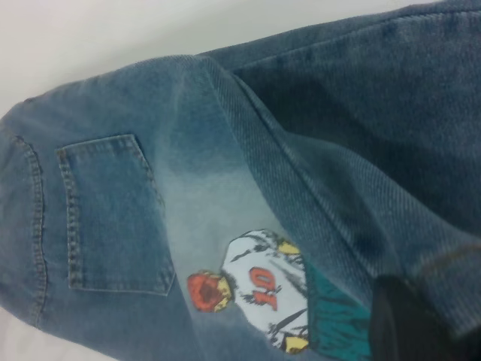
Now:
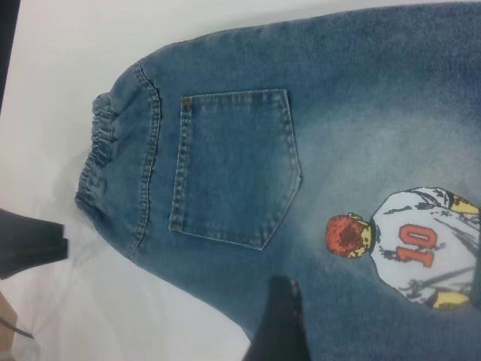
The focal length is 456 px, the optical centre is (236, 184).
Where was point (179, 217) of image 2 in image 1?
[77, 274]
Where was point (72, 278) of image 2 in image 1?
out of view
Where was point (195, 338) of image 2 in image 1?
out of view
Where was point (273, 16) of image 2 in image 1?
[141, 54]
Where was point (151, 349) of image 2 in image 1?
out of view
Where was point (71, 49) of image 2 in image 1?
out of view
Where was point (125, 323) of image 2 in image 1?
out of view
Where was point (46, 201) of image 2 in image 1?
out of view
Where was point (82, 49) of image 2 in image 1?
out of view
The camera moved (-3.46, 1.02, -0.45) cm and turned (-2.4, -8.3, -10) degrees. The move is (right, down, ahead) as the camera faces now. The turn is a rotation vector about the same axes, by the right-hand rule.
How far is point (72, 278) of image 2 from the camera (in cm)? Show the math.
In image 1: out of view, so can't triangulate
Depth by eye ≈ 57.3 cm
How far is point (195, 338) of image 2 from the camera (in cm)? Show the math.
In image 1: out of view, so can't triangulate
Depth by eye ≈ 41.7 cm
